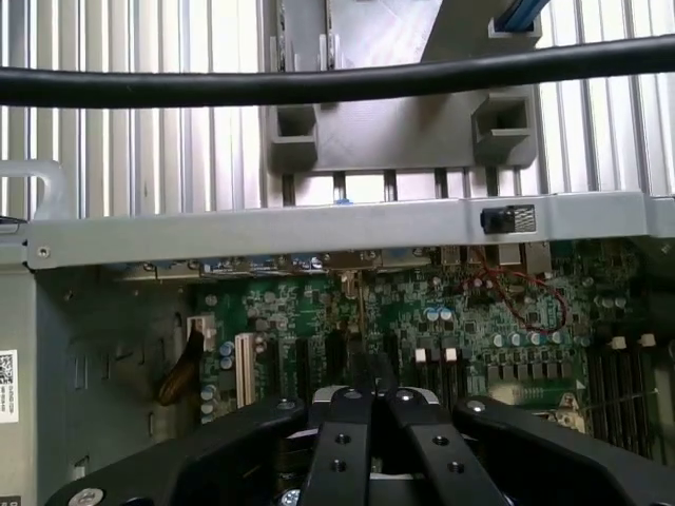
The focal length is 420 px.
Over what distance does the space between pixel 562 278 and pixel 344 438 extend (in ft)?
0.86

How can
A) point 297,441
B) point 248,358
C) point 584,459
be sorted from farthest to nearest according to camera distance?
point 248,358
point 297,441
point 584,459

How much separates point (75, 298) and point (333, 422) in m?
0.13

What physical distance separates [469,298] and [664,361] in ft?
0.46

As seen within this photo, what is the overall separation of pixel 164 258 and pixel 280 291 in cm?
15.5

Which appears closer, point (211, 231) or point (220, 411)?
point (211, 231)

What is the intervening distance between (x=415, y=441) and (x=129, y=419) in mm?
181

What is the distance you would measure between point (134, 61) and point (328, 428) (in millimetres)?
344

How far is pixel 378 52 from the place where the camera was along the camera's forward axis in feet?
1.06

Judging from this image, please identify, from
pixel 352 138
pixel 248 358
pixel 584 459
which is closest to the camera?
pixel 584 459

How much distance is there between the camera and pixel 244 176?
32.2 cm

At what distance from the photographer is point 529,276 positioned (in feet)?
0.97

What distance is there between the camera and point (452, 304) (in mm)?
295

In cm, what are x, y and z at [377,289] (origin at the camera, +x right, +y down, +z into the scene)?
(2.9, 2.3, 29.7)

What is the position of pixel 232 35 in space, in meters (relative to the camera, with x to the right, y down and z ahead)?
(-0.083, -0.178, 0.330)

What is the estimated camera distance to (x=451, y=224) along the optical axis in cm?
14.7

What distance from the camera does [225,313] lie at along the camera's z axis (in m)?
0.30

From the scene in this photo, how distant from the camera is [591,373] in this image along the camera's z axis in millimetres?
289

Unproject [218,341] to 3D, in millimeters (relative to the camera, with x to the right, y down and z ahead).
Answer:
(-84, 59, 295)

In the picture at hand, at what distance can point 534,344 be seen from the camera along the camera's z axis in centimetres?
29.1

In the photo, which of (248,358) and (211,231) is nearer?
(211,231)

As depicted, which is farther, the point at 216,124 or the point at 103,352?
the point at 216,124

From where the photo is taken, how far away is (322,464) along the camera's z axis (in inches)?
3.13
